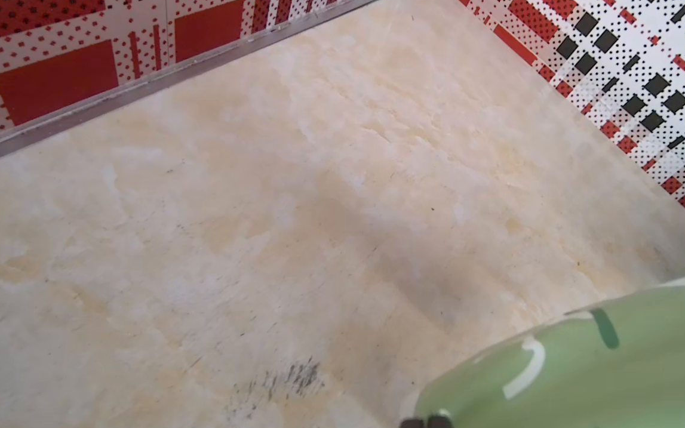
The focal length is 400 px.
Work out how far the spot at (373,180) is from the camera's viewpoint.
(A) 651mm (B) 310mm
B
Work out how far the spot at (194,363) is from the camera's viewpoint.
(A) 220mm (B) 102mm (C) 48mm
A
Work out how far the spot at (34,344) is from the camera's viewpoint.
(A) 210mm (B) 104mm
A
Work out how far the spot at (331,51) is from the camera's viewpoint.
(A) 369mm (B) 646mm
A
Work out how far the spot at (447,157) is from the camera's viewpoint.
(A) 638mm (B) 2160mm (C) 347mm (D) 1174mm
C
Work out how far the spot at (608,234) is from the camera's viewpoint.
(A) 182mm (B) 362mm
B
